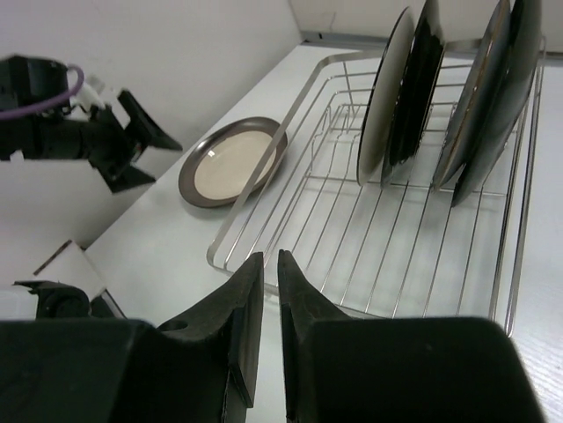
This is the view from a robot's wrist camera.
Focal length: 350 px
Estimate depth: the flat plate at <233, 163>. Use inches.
26.3 inches
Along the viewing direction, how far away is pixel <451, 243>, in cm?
41.0 centimetres
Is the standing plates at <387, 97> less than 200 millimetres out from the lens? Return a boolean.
false
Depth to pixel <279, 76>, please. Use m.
0.805 metres
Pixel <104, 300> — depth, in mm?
581 millimetres
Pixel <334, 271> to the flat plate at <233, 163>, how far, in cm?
32.4 centimetres
